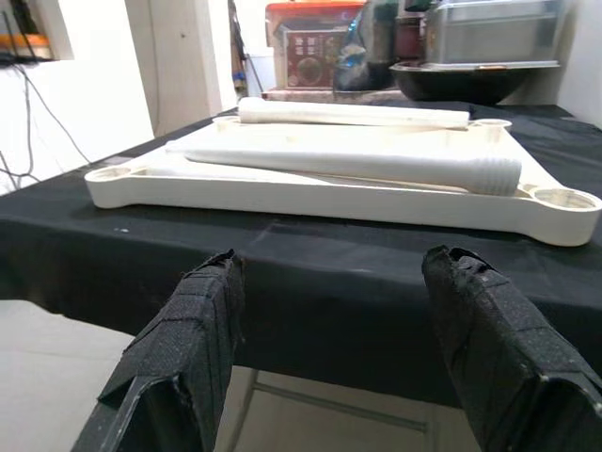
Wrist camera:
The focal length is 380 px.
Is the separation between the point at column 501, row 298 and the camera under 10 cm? Yes
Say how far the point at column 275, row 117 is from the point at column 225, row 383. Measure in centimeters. Roughly 61 cm
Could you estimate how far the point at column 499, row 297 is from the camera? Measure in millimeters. Roughly 76 mm
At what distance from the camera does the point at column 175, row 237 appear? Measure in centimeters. Roughly 35 cm
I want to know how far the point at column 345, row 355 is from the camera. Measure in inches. Roughly 11 in
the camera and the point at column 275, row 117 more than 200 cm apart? No
